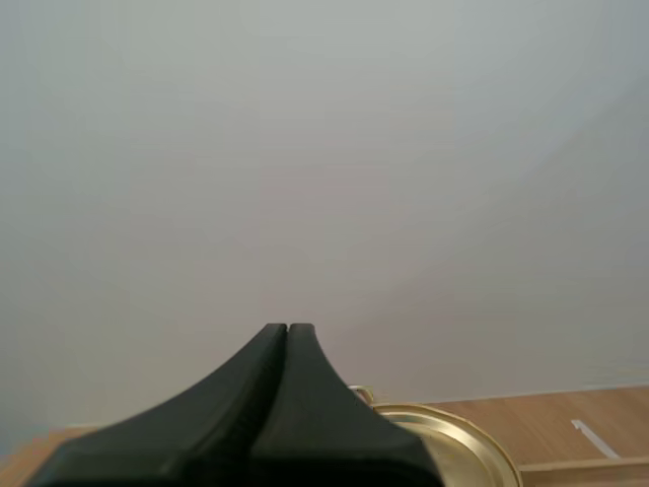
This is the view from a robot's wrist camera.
Next, the distance between the spot at pixel column 565, row 329 and the spot at pixel column 589, row 82. Report lengths in inches. Format: JSON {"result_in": 11.9}
When you look at this picture and think about how far things are from the camera, which would you say is nearer, the spot at pixel column 99, row 76 or the spot at pixel column 587, row 356? Format: JSON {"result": "spot at pixel column 99, row 76"}
Less than 2 inches between the lens and the spot at pixel column 203, row 410? Format: JSON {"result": false}
Give me the range from the camera to the spot at pixel column 589, row 82. Report lengths in inches. Format: JSON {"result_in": 17.7}
How far do you reckon the spot at pixel column 614, row 163 is from the spot at pixel column 99, row 76 (inches)? Format: JSON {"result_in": 23.6}
How far is the spot at pixel column 565, row 329 from where the picture was taken (inches)? Format: JSON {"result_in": 19.8}
Compute the depth of the spot at pixel column 614, row 163 in camera coordinates. Report lengths in inches. Format: JSON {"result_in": 18.5}
how far is it the spot at pixel column 203, row 410 to the spot at pixel column 587, row 356
Report lengths in inches. Format: JSON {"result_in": 23.0}
